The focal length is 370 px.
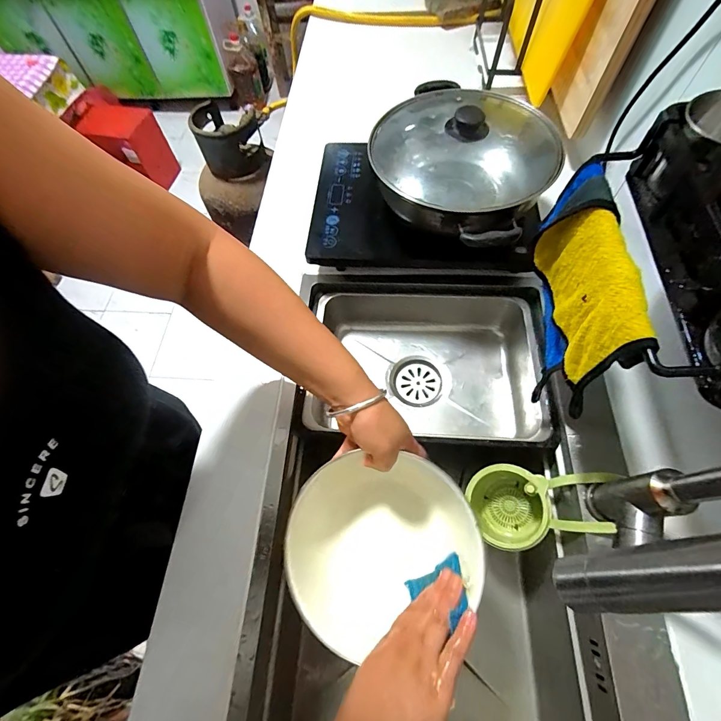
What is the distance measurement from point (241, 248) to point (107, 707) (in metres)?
1.124

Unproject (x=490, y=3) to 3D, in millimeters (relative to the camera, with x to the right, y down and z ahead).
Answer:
(336, -922, 955)

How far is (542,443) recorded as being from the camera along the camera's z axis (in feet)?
1.563

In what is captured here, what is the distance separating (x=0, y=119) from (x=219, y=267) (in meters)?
0.160

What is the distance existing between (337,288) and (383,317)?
3.99 inches

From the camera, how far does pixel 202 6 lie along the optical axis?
1.867 meters

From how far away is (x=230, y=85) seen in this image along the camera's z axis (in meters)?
2.147

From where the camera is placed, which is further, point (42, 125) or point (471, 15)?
point (471, 15)

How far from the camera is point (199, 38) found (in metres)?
1.981

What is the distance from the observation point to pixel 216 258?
13.42 inches

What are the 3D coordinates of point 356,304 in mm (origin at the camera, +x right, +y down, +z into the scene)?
(-7, -99, 652)

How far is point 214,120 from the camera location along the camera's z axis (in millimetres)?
1188

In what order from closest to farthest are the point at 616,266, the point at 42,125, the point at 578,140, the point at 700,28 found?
the point at 42,125 → the point at 616,266 → the point at 700,28 → the point at 578,140

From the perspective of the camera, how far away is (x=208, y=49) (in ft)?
6.634

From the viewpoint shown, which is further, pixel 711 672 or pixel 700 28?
pixel 700 28

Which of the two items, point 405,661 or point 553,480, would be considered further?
point 553,480

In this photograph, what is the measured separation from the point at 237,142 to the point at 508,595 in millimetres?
1305

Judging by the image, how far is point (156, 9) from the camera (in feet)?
6.184

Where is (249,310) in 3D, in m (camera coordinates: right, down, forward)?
(-0.105, -0.047, 0.351)

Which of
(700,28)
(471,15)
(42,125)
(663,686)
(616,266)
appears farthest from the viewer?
(471,15)

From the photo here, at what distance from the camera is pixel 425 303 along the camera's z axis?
65.1cm

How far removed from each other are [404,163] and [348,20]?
81.0 centimetres

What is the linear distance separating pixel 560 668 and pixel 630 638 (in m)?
0.275
